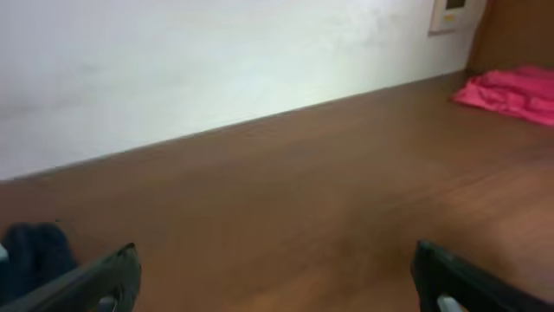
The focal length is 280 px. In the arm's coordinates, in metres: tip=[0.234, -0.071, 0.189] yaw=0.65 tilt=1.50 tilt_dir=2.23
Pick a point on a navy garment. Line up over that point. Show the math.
Navy garment: pixel (35, 243)
Spot straight below the gripper: below the image
Error right in the image ~ -0.297 m
Error up in the image ~ 0.165 m
Image right, in the arm's axes = (cos(yaw), sin(yaw)) = (cos(0.65), sin(0.65)) = (0.796, 0.605)
Image up, in the arm's axes = (-sin(yaw), cos(yaw)) = (-0.605, 0.796)
Move = error right * image right + error up * image up = -0.297 * (0.796, 0.605) + 0.165 * (-0.605, 0.796) = (-0.336, -0.048) m
Target = tip + move = (0.234, -0.071) + (-0.336, -0.048) = (-0.102, -0.119) m
Distance to move = sqrt((-0.336)**2 + (-0.048)**2) = 0.339 m
Already lined up (within 0.02 m)? 0.339 >= 0.02, so no
